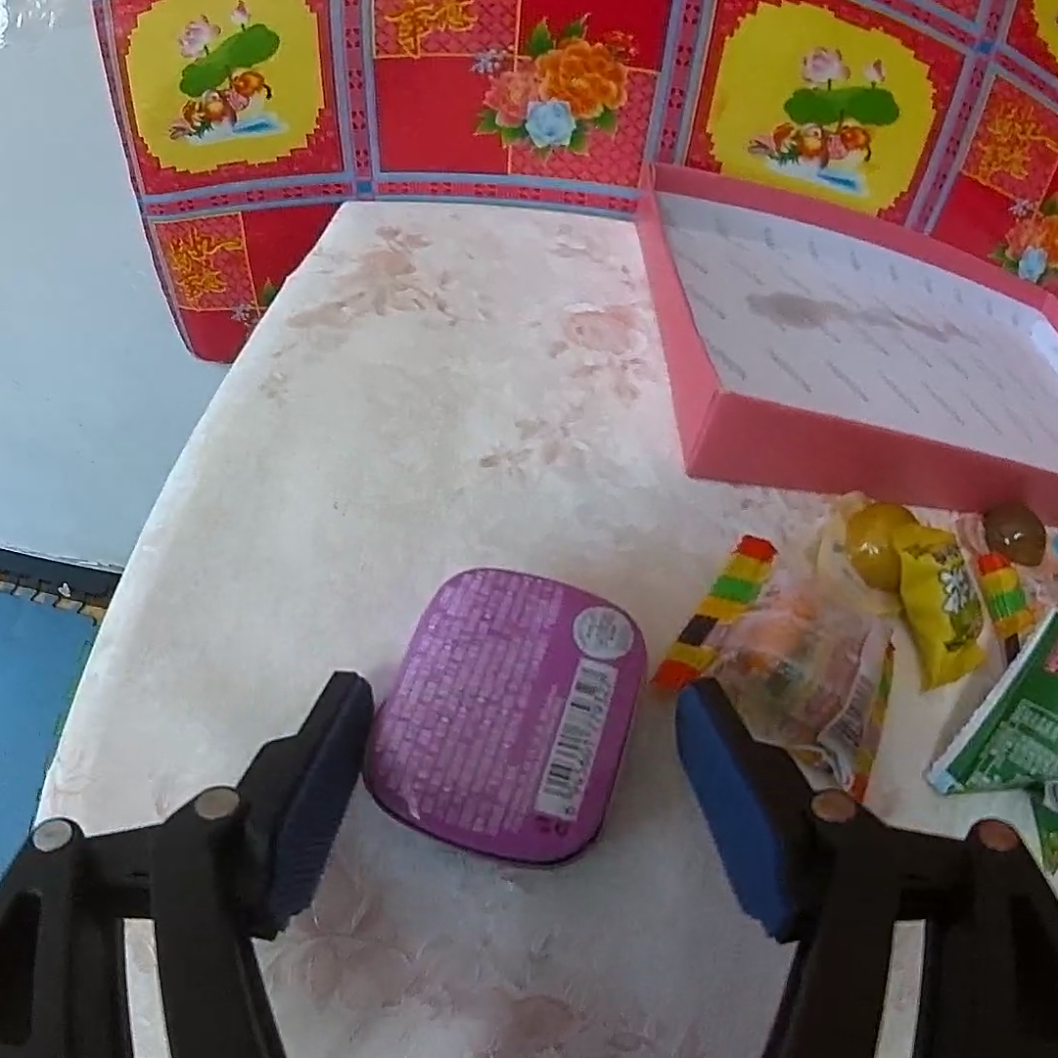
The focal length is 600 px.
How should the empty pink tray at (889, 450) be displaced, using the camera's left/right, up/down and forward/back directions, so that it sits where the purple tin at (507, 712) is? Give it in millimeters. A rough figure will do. left 110 millimetres, down 57 millimetres and back 40 millimetres
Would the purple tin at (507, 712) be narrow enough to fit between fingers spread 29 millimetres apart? no
